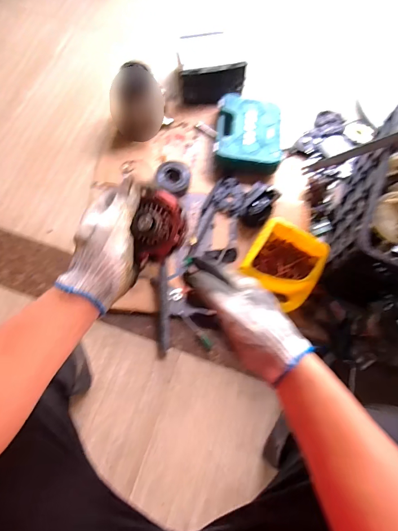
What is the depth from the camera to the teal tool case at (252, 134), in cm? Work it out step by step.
Opposite edges: (247, 98), (247, 172)
True size across the line of sight ≈ 23.1 cm
Size in the image = 172 − 98 = 74 px
Focal length ≈ 340 px
Depth = focal length × true size ÷ size in the image = 340 × 23.1 ÷ 74 = 106.1 cm
